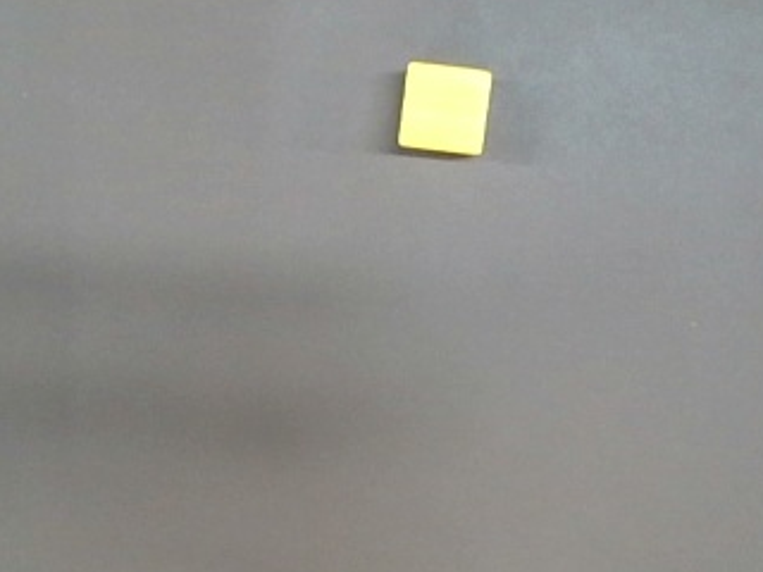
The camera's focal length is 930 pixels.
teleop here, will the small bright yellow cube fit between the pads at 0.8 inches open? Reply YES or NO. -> NO
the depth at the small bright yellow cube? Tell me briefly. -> The small bright yellow cube has a depth from the camera of 21.4 inches.
